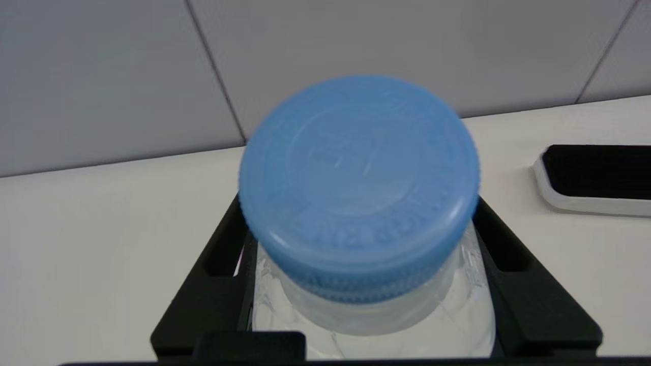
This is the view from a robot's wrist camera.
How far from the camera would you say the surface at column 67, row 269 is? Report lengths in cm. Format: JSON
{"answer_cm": 32.6}

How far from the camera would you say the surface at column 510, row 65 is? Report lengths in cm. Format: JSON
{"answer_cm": 35.2}

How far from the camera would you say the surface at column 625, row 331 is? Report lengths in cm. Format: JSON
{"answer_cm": 24.0}

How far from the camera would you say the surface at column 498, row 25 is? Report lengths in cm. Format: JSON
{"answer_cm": 31.7}

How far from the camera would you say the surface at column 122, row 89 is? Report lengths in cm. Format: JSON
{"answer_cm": 33.8}

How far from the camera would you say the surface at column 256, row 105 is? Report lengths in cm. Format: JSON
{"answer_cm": 36.8}

